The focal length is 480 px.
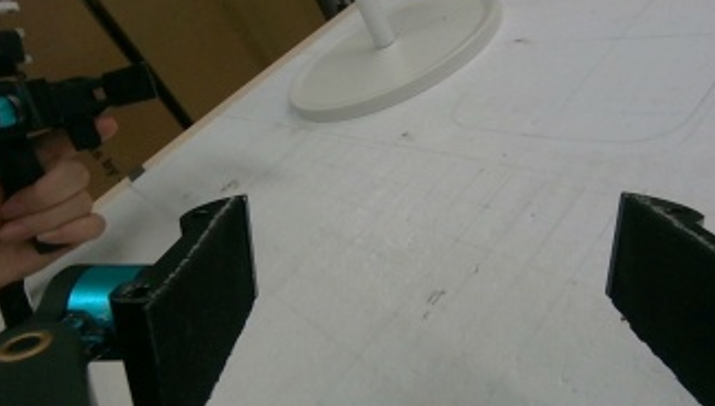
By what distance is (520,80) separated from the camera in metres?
0.305

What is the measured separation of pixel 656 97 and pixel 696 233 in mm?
196

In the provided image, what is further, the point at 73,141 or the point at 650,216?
the point at 73,141

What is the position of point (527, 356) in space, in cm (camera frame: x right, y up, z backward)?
(6.0, -5.4, -16.4)

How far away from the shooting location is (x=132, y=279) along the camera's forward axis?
7.2 centimetres

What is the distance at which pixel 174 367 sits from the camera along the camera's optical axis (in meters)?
0.069

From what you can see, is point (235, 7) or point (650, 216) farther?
point (235, 7)

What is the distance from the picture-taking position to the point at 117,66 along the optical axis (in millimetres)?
1667

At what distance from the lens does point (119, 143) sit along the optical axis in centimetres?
174.7

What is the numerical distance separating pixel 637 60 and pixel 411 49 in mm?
188

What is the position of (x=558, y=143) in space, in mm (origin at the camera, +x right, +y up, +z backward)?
(104, 31, -241)

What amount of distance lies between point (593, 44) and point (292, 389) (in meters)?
0.270

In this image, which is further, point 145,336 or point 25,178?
point 25,178

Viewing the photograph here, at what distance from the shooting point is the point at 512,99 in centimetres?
29.3

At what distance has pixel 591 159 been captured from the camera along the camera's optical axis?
0.727ft

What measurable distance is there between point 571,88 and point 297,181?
0.623 ft

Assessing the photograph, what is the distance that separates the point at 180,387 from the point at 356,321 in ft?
0.491

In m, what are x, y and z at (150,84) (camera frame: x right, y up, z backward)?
(-0.136, 0.078, -0.320)

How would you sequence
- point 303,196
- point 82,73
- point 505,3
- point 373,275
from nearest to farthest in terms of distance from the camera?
point 373,275, point 303,196, point 505,3, point 82,73

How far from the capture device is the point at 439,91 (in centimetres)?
34.7

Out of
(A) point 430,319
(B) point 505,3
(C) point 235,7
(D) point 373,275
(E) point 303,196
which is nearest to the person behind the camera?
(A) point 430,319

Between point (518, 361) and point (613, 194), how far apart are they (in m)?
0.087

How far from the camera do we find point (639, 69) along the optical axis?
0.837 feet
